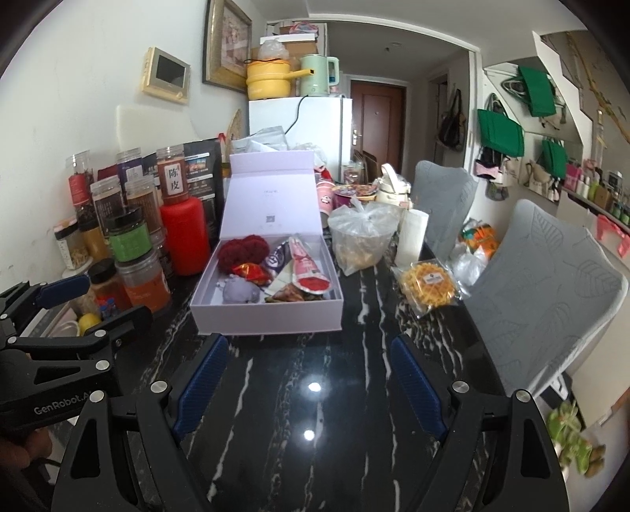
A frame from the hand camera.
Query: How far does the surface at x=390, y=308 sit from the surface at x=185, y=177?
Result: 46.0 centimetres
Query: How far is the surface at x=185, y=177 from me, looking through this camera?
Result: 41.2 centimetres
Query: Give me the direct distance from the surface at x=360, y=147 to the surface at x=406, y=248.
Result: 373.9 centimetres
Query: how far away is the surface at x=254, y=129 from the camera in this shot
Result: 104.5 centimetres
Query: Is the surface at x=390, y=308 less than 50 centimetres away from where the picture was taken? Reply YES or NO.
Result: YES
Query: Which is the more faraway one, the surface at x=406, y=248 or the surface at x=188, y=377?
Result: the surface at x=406, y=248
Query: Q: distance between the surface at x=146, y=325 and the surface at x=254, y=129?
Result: 118.6 centimetres
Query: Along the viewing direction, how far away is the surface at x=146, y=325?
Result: 12.9 centimetres
